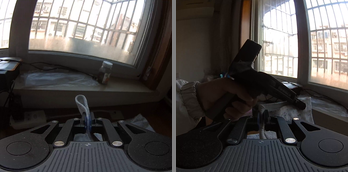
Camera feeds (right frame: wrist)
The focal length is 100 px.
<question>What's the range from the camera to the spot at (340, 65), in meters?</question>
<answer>Roughly 0.345 meters from the viewpoint.</answer>
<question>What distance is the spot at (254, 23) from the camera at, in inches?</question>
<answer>I'd say 35.9 inches.</answer>
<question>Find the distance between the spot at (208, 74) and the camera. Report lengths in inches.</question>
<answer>I'd say 62.9 inches.</answer>
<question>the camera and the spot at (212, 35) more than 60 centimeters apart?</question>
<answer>Yep.</answer>
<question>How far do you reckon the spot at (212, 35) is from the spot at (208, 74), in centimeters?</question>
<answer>roughly 71.7 centimeters</answer>
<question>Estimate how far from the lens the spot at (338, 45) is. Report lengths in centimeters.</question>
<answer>Its depth is about 33.7 centimeters.</answer>
